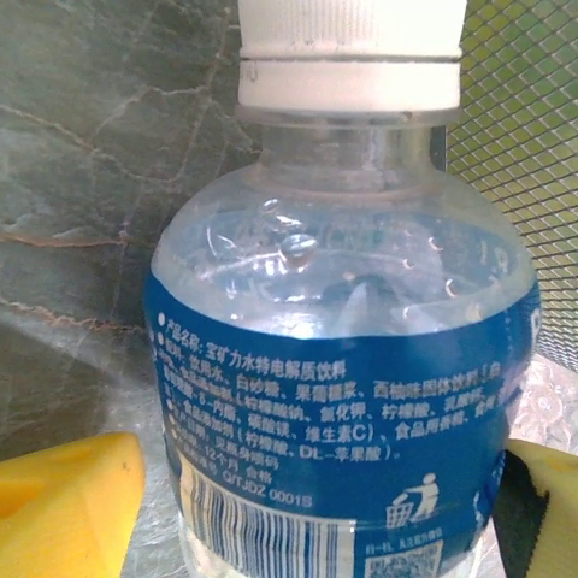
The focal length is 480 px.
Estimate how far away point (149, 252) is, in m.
0.091
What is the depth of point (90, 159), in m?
0.078
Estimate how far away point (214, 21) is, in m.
0.084
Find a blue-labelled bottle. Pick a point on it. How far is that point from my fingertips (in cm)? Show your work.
Where the fingertips would meet: at (310, 465), depth ≈ 9.4 cm
Blue-labelled bottle: at (343, 307), depth ≈ 5.8 cm
Ahead = object depth − fingertip depth = 5.8 − 9.4 = -3.6 cm
Right of the fingertips ≈ 0.4 cm
Down from the fingertips ≈ -3.3 cm
Distance = √(ahead² + right² + down²) = √((-3.6)² + 0.4² + (-3.3)²) = 4.9 cm
